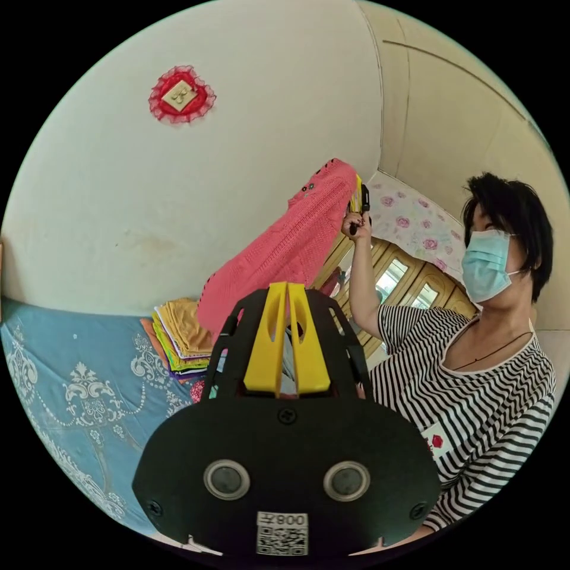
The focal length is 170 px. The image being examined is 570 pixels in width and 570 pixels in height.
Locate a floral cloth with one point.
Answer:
(415, 222)

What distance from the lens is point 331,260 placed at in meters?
1.275

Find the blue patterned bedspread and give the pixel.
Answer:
(71,380)

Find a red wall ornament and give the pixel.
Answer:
(180, 95)

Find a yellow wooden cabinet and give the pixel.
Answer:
[404, 275]

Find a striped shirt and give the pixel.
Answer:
(475, 386)

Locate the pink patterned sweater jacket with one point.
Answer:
(285, 249)
